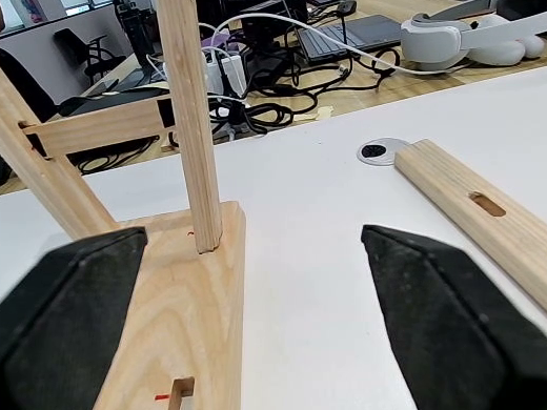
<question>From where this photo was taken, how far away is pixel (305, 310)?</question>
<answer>~22.6 cm</answer>
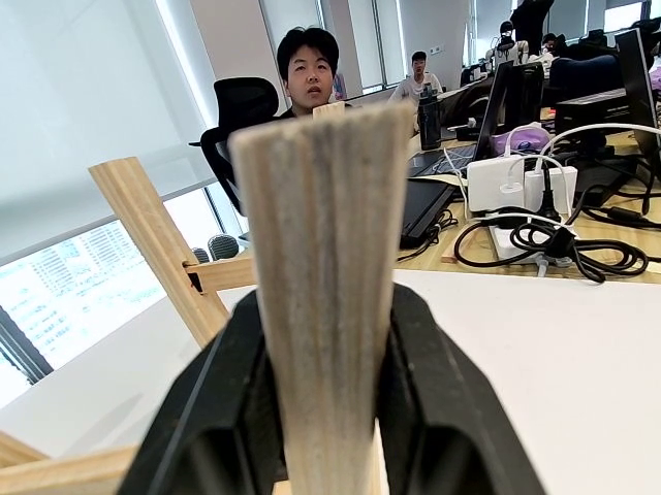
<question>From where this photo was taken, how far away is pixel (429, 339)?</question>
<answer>~6.4 cm</answer>
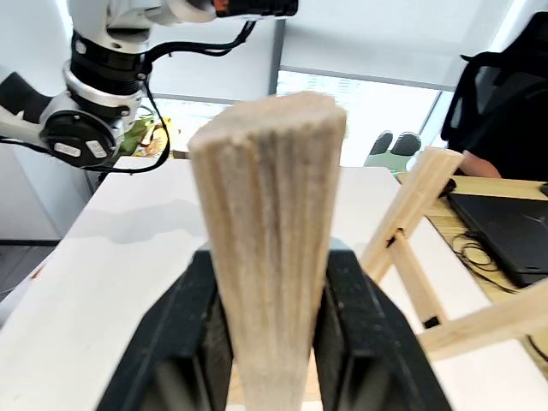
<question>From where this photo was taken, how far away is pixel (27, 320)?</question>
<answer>~33.0 cm</answer>
